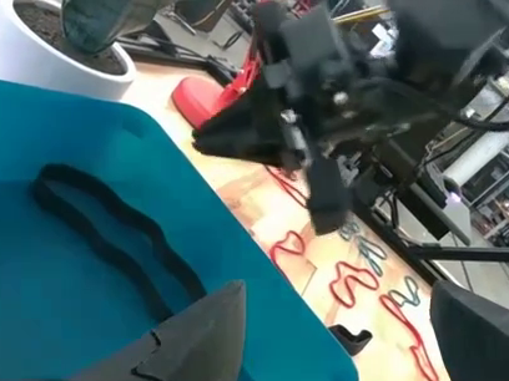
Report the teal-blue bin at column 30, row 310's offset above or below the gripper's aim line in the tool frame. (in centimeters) In gripper coordinates, the vertical correction needed to align with the teal-blue bin at column 30, row 310 is 5.9 cm down.
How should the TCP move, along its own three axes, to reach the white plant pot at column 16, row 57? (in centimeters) Go 18.0 cm to the left, 7.0 cm up and 15.8 cm forward.
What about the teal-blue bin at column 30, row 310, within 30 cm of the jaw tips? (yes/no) Yes.
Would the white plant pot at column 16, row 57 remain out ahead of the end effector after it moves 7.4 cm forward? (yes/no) Yes.
